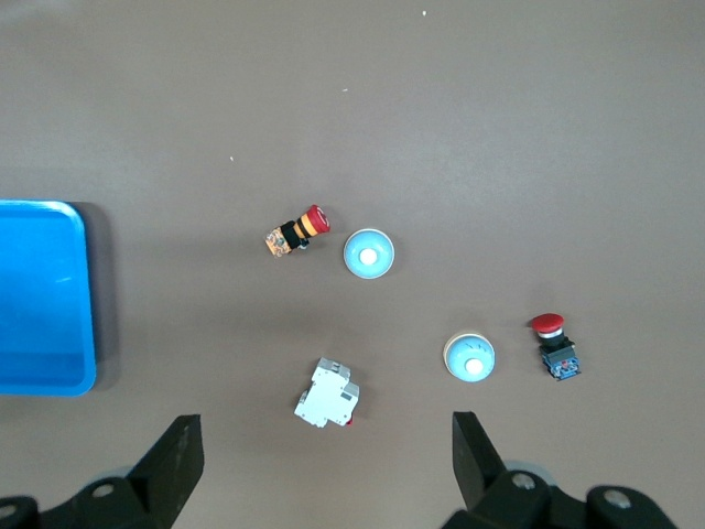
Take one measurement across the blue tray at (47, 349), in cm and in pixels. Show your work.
Actual span ≈ 26.0 cm
Edge pixels: (47, 202), (47, 395)
Span in the image = 395 − 202 = 193 px
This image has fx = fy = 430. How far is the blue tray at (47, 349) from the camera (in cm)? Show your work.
Depth = focal length × actual span / span in the image = 430 × 26.0 / 193 = 57.9 cm
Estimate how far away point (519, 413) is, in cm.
57.0
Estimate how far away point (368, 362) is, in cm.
57.3
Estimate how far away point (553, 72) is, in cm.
50.4
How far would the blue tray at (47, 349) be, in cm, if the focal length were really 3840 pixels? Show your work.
Depth = focal length × actual span / span in the image = 3840 × 26.0 / 193 = 517.3 cm
